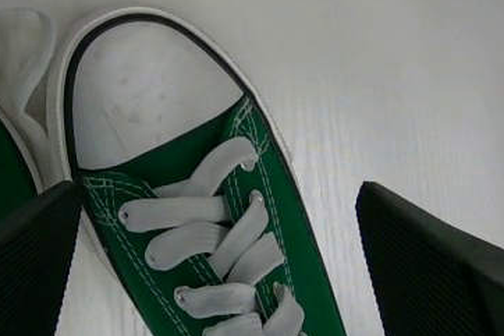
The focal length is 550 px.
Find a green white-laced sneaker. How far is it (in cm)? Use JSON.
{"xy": [167, 140], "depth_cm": 20.0}
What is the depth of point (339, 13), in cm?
26.7
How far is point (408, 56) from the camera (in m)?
0.277
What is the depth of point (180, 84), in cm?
20.4
